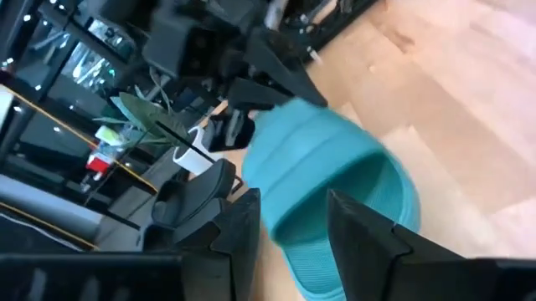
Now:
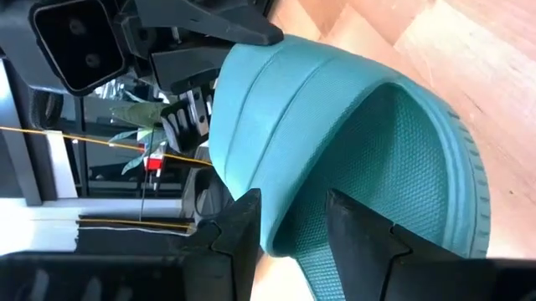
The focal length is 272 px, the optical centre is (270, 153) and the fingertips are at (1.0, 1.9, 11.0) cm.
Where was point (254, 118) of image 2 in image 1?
[289, 148]
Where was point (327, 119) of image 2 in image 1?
[336, 163]
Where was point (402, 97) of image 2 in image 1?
[388, 165]
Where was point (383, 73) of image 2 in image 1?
[379, 146]
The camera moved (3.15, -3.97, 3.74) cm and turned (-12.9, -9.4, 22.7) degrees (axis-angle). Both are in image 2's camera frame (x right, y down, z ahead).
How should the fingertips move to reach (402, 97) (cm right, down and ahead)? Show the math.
Match in image 1: (388, 165)
Lens distortion: small
With the camera's turn undone = (388, 165) rotated by (12.9, 9.4, -22.7) degrees = (432, 40)
Shift in y = 40 - 97 = -57 px
Pixels from centre = 40 - 153 = -113 px
Depth = (focal length * move down - pixels from centre * move ahead) / shift = (272 * (-3.97) - (-113) * 3.74) / (-57) = (-1079.84 - (-422.62)) / (-57) = -657.22 / (-57) = 11.5 cm
Right of the camera = (x - centre x) * depth / focal length = (402 - 270) * 11.5 / 272 = 5.6 cm
Down from the camera = (y - centre y) * depth / focal length = (97 - 153) * 11.5 / 272 = -2.4 cm
Offset = (right, down, depth) - fingertips = (5.6, -2.4, 11.5) - (1.0, 1.9, 11.0) = (4.6, -4.3, 0.5) cm
If I closed now, would that point be between the fingertips? no
